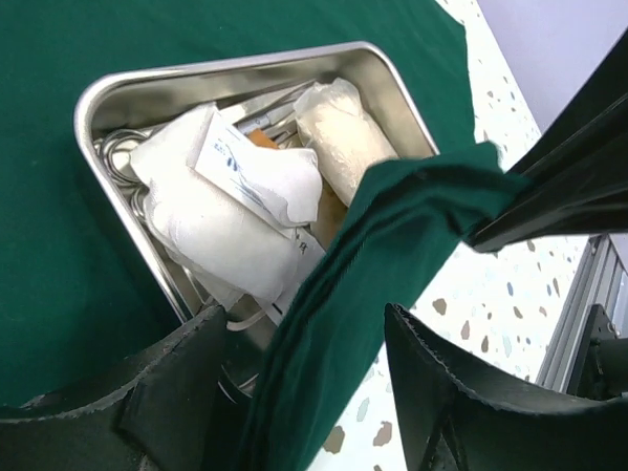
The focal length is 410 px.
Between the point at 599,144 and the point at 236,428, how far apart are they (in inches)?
7.47

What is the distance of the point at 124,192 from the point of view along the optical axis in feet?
0.664

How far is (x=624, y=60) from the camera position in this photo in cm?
11.4

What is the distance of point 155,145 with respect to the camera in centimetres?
19.7

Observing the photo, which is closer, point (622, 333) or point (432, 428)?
point (432, 428)

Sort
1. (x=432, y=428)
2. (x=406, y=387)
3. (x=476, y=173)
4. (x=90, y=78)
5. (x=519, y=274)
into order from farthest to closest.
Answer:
(x=519, y=274), (x=90, y=78), (x=476, y=173), (x=406, y=387), (x=432, y=428)

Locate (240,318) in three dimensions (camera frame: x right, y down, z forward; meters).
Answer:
(-0.039, 0.044, 0.220)

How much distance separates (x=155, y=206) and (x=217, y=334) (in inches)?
3.04

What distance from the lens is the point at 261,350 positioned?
22.2cm

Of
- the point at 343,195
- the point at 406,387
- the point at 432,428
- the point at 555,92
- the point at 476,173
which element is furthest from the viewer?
the point at 555,92

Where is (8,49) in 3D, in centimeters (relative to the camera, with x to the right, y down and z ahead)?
(-13.9, -8.4, 19.1)

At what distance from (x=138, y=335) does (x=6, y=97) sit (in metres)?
0.120

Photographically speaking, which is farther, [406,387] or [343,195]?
[343,195]

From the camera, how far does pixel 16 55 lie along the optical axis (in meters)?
0.192

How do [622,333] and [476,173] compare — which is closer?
[476,173]

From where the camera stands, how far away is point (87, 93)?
16.2 centimetres

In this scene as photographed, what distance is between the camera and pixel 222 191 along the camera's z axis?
203mm

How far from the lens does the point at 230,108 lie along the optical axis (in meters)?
0.256

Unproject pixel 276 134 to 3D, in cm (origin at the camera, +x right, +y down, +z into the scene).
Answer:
(-2.5, -6.7, 27.4)

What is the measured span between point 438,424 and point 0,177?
0.192m

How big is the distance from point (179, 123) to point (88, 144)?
58mm

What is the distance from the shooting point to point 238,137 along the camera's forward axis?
0.746ft
